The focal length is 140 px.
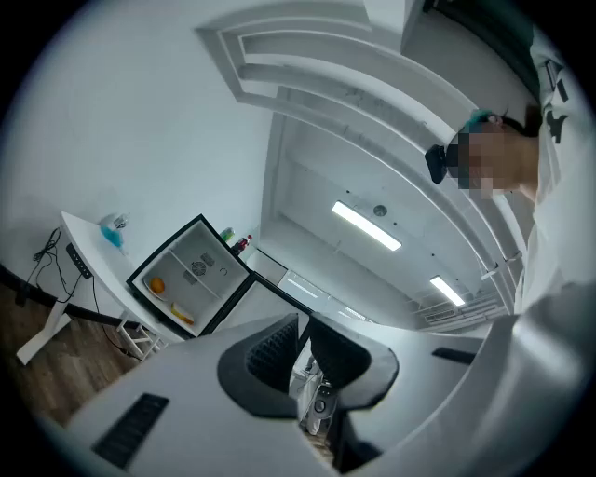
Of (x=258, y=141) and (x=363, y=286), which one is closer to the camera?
(x=258, y=141)

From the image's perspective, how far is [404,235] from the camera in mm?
2191

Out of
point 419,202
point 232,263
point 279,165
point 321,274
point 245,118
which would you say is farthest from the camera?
point 321,274

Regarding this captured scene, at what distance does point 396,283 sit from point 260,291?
139.43 inches

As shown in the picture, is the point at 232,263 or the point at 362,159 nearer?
the point at 232,263

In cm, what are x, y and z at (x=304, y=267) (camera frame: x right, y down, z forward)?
(8.4, 60.6, 298.8)

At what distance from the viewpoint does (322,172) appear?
2.230m

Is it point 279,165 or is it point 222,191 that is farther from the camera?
point 279,165

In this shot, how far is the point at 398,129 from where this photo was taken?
543 mm

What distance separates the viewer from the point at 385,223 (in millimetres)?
2260

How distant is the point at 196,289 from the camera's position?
2.204ft

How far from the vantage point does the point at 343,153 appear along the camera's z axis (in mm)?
1846

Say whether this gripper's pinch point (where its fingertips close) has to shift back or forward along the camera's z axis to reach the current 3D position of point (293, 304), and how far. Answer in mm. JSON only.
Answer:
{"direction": "forward", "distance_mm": 549}

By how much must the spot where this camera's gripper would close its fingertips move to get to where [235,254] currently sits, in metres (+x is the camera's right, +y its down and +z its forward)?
(-0.340, 0.023, 0.569)

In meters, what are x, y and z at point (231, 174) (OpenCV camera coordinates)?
(-0.706, -0.671, 1.286)

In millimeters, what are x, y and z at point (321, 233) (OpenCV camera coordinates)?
(500, -149, 3219)

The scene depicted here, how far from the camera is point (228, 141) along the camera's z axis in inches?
39.38

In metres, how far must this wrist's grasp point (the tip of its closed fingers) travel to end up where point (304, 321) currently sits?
0.611

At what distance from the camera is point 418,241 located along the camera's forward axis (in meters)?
2.100

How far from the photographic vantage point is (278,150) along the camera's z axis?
6.464 feet

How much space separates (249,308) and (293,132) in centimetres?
238.6

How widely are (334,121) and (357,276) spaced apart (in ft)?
10.124

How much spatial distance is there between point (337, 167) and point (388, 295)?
3136mm

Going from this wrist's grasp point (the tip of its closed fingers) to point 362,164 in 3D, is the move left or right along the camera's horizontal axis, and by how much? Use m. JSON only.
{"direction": "right", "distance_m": 0.908}

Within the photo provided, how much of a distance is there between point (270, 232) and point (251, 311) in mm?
2708

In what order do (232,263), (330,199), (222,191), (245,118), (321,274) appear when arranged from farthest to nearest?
1. (321,274)
2. (330,199)
3. (222,191)
4. (245,118)
5. (232,263)

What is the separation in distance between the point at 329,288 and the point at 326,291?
0.091 m
